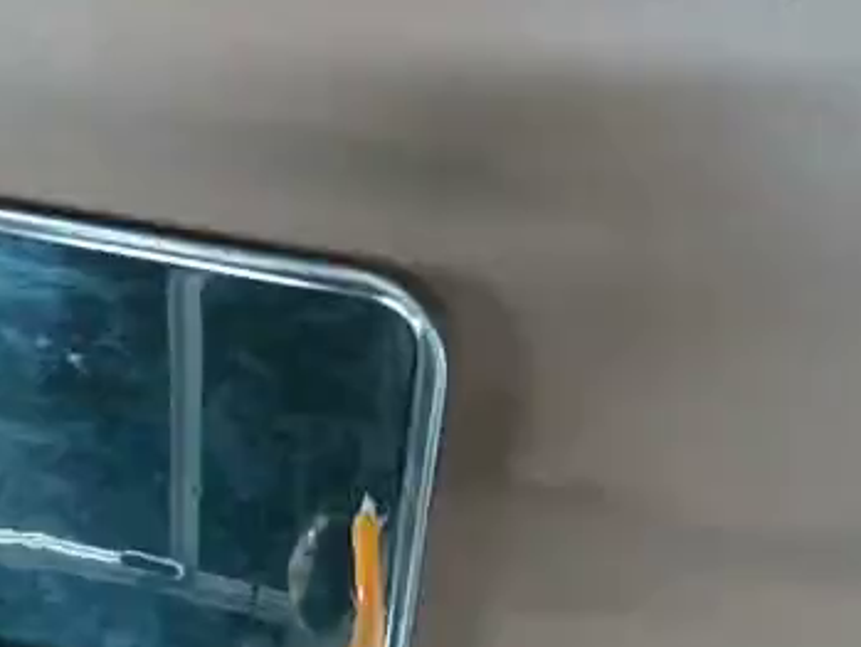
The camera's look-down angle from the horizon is 71°.
